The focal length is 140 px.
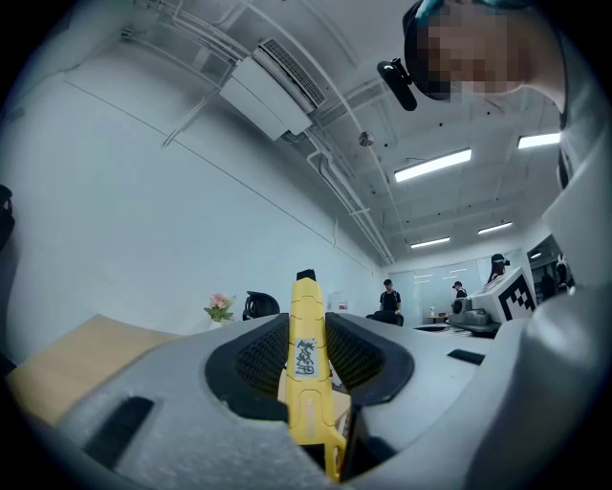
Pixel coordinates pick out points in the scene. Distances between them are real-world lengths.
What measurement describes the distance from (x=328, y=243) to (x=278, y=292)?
128.3cm

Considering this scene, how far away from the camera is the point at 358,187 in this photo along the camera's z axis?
2486 mm

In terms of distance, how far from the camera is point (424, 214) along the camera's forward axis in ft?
11.877

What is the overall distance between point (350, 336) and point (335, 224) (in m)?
2.791

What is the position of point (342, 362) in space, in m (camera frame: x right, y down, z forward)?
(0.022, 0.071, 0.069)

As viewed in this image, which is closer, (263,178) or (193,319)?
(193,319)

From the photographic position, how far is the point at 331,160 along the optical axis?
1715 millimetres

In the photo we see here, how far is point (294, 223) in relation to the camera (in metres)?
1.836

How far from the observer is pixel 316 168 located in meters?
1.827

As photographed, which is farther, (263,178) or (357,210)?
(357,210)

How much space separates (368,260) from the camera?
404.0cm

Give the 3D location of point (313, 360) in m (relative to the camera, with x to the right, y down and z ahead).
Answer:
(0.005, 0.079, 0.080)

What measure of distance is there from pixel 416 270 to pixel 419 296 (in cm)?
85.8

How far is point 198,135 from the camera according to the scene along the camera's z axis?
0.991 meters

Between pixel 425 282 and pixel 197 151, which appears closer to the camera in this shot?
pixel 197 151

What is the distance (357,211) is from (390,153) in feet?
4.310

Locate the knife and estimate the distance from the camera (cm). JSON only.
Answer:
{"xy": [308, 364], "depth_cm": 7.8}

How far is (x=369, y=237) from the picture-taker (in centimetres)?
333.8
